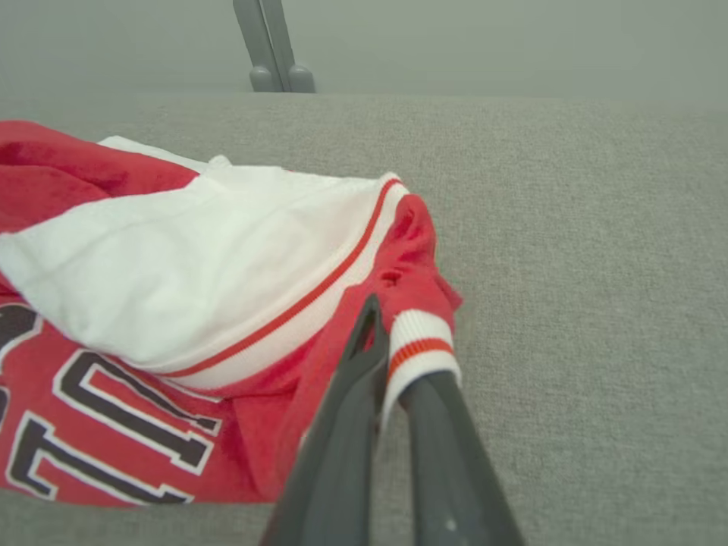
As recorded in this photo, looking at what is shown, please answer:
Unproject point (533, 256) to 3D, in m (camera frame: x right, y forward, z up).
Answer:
(0.092, 0.200, 0.009)

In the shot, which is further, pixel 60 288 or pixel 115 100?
pixel 115 100

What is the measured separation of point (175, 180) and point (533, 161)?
22.0 cm

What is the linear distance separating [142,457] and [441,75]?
641mm

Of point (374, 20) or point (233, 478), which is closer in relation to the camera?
point (233, 478)

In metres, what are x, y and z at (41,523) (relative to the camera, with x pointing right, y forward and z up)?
(-0.128, 0.145, -0.099)

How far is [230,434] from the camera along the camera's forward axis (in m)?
0.142

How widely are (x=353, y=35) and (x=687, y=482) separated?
63.9 centimetres

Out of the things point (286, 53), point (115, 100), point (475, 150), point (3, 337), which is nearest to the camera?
point (3, 337)

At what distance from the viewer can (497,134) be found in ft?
0.891

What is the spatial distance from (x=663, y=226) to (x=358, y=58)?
1.751 ft

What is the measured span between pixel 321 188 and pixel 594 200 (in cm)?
17.5

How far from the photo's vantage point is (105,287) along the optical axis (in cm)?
13.7

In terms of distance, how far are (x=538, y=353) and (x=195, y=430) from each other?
148 mm

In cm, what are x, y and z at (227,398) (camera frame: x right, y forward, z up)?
(-5.4, 14.8, -4.9)

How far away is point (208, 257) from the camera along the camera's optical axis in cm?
14.5

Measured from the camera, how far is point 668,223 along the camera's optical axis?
21.0 centimetres

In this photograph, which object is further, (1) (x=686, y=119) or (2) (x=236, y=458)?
(1) (x=686, y=119)

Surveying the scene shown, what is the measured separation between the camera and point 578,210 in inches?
8.62

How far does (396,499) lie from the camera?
140mm

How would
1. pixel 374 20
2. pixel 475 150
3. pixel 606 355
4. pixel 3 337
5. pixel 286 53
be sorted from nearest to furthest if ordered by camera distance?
pixel 3 337, pixel 606 355, pixel 475 150, pixel 374 20, pixel 286 53

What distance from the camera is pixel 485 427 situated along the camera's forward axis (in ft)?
0.504

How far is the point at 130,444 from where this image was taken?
13.1 cm
